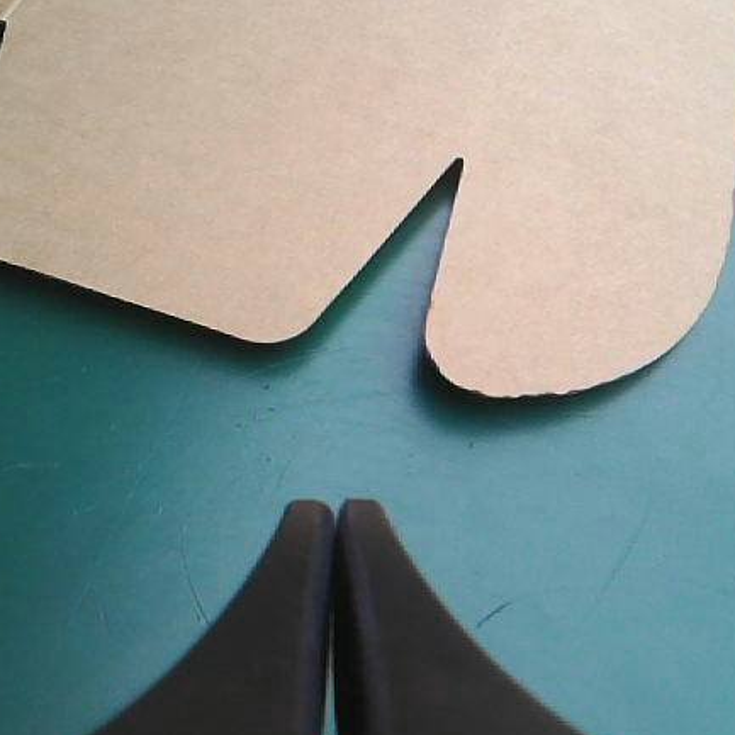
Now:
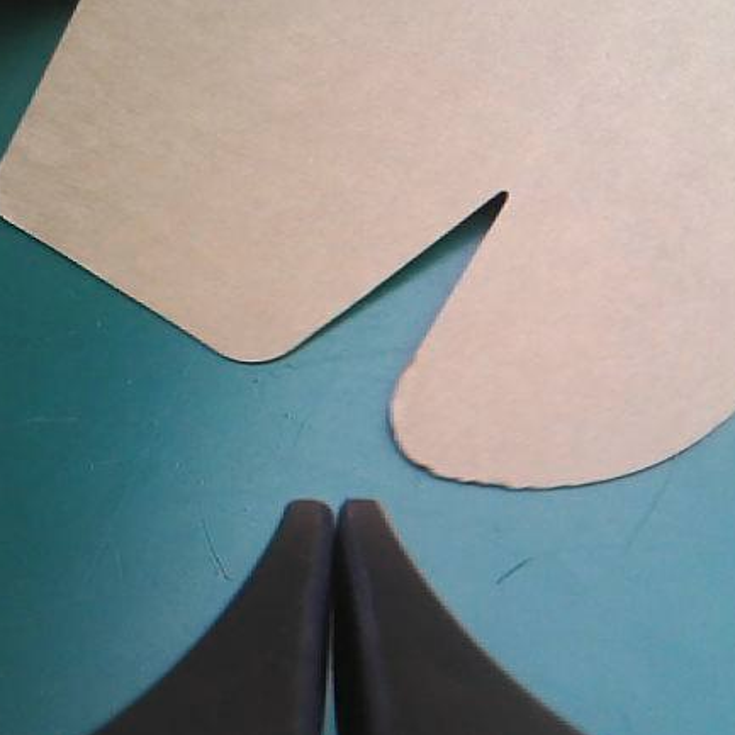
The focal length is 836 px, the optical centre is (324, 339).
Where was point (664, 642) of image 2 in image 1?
[640, 684]
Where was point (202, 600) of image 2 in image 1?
[184, 645]
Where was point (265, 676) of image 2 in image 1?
on the gripper
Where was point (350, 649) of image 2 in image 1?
on the gripper
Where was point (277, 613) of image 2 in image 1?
on the gripper
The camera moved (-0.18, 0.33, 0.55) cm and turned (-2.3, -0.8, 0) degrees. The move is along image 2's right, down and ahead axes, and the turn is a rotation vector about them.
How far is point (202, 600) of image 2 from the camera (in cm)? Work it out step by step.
Same point in image 1: (184, 645)
Lens distortion: small
With the camera's turn undone = (184, 645) rotated by (2.3, 0.8, 0) degrees = (198, 607)
Parallax in y = 607 − 600 = 7 px, too small to triangulate
Depth by eye ≈ 22.5 cm
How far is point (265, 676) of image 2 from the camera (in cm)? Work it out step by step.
Same point in image 1: it moves with the camera, so can't triangulate
Depth by eye ≈ 7.5 cm
